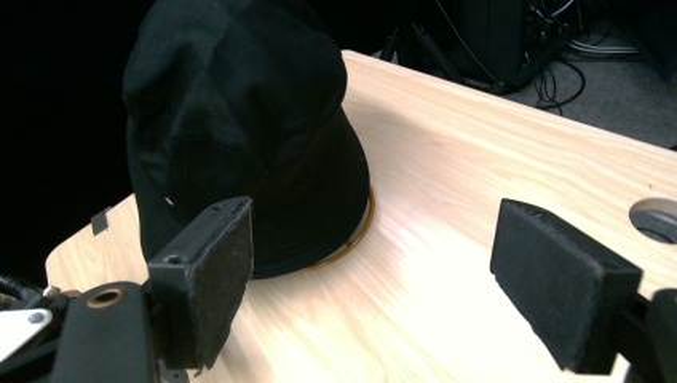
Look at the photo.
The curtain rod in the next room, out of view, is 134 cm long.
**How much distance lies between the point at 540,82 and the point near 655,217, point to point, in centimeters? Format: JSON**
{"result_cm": 131.0}

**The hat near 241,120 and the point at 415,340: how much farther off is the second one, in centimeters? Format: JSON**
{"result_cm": 7.9}

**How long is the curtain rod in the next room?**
The curtain rod is 134 cm long.

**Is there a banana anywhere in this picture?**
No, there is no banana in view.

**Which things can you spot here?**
Black hat, wooden table, gripper jaws, cables, grey floor

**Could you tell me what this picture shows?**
A black bucket-style hat rests on a light wooden table between the dark jaws of a gripper, with cables on the floor behind.

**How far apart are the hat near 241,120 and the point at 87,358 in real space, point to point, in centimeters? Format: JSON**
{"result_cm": 18.1}

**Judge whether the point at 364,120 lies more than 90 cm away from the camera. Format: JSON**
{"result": false}

